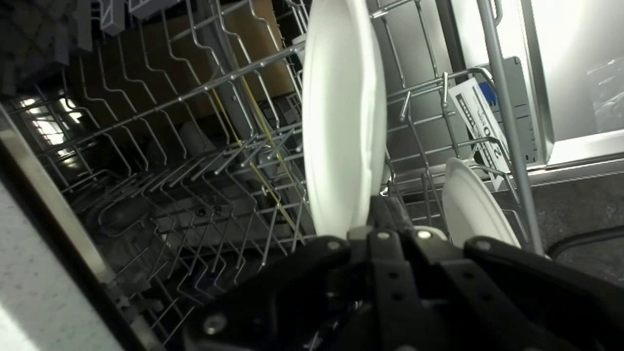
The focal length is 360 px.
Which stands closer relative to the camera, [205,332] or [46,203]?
[205,332]

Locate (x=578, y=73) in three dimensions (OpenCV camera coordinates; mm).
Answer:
(454, -176, 612)

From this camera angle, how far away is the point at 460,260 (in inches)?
4.12

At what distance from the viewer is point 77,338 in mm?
183

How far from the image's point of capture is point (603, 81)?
60.6 centimetres

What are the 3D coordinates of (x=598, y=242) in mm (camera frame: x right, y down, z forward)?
(728, 168, 915)

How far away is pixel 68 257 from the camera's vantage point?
20.0cm

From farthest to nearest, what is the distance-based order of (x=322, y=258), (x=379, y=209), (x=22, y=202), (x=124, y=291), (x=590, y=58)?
(x=590, y=58) > (x=124, y=291) > (x=22, y=202) > (x=379, y=209) > (x=322, y=258)

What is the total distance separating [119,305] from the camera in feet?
0.808

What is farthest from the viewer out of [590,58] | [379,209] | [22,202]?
[590,58]

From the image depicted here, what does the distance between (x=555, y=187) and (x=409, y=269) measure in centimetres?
98.3

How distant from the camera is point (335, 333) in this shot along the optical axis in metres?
0.088

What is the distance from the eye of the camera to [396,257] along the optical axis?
4.30 inches

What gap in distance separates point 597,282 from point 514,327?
0.045 m

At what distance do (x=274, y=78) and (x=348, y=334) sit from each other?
0.560 metres

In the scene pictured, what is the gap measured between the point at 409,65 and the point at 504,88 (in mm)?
498

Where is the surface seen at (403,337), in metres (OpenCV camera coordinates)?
(0.018, 0.033, 0.073)

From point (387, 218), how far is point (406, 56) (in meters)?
0.626

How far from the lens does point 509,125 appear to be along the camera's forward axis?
24.3cm

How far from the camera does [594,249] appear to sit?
0.928 metres

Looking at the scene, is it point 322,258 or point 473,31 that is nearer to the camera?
point 322,258

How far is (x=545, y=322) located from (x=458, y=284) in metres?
0.034

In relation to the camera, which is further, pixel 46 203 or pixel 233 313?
pixel 46 203
